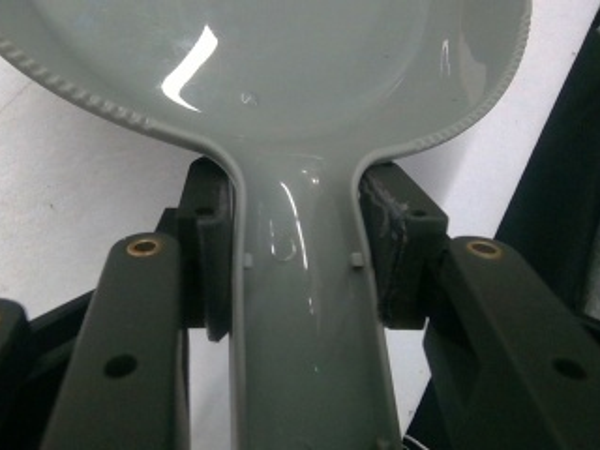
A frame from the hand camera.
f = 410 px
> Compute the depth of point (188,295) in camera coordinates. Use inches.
3.2
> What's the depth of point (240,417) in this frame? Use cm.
7.4
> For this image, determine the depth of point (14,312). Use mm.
57
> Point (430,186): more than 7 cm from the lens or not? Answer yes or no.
yes
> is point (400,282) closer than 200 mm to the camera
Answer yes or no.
yes
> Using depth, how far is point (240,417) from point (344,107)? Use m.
0.092
